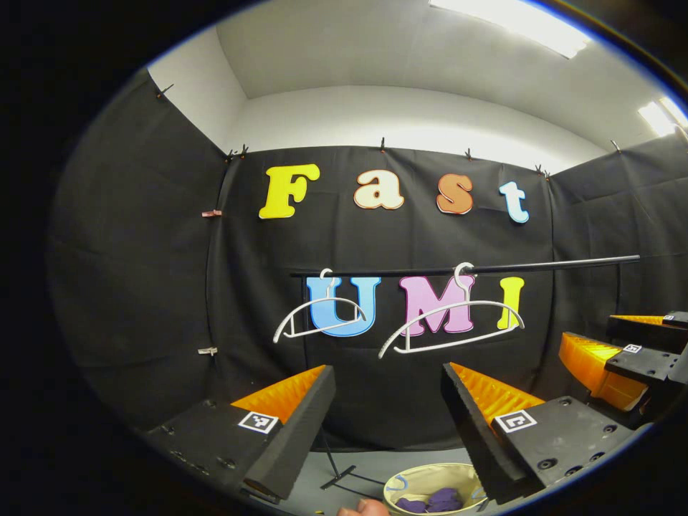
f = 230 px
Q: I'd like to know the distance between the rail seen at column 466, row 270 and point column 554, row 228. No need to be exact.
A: About 104 centimeters
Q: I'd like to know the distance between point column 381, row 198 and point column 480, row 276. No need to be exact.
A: About 63 centimeters
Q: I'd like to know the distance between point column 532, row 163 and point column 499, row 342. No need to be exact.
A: About 134 centimeters
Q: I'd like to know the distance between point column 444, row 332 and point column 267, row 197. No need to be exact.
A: About 110 centimeters
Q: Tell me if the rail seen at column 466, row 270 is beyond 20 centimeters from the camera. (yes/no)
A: Yes
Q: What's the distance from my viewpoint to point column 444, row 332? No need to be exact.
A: About 89 centimeters
